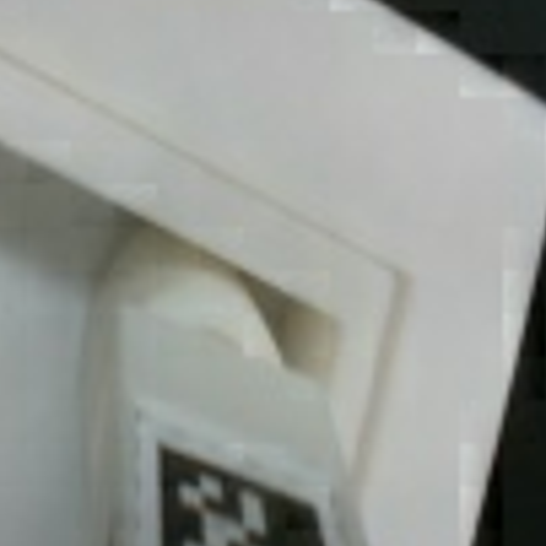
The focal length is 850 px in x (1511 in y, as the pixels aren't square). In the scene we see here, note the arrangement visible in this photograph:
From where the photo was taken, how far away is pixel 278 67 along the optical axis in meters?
0.13

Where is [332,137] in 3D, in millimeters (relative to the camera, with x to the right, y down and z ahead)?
(9, -12, 133)

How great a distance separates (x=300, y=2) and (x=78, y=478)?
0.217 ft

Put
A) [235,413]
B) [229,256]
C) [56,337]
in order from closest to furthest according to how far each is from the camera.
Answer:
[235,413] → [229,256] → [56,337]

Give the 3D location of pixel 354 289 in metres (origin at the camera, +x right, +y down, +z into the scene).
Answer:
(0.013, 0.001, 0.137)

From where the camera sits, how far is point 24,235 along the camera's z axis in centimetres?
14.9

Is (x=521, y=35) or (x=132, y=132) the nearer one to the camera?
(x=132, y=132)

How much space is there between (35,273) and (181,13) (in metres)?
0.04

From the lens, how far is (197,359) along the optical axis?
11.5 cm

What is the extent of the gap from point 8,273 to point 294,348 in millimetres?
52

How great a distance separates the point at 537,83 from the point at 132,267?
0.08 metres

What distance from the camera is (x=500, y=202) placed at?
0.14 m

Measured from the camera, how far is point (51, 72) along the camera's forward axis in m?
0.12

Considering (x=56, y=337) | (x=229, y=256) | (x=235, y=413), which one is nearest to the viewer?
(x=235, y=413)

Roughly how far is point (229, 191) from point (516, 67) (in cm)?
6.8

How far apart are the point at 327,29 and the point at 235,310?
0.03 metres

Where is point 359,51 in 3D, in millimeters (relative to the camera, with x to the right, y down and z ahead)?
(13, -19, 132)

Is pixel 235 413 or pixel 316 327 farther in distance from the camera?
pixel 316 327

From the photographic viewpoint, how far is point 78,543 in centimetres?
15.9

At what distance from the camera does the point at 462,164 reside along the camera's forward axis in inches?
5.47

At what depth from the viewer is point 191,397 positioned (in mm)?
109

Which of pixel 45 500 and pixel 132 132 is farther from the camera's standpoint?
pixel 45 500

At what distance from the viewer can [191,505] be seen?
93 millimetres
